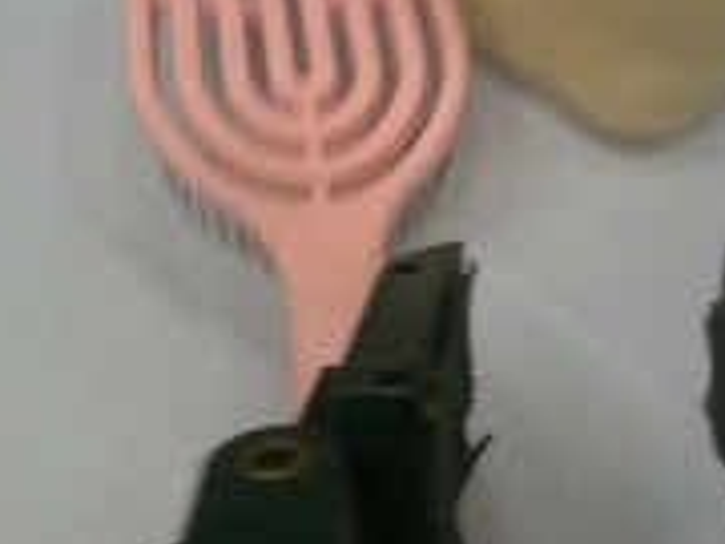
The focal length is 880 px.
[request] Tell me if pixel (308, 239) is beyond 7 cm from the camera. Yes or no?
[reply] yes
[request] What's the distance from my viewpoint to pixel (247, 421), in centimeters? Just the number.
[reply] 18.4
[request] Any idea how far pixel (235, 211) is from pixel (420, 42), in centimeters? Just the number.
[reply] 5.7
